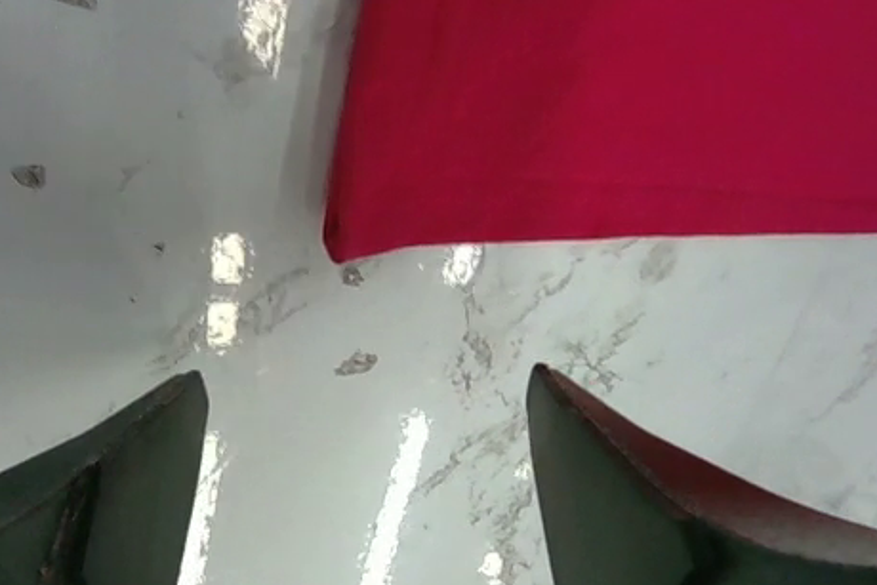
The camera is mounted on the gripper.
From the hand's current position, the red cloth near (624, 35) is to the right.
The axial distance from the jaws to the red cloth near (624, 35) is 7.0 cm.
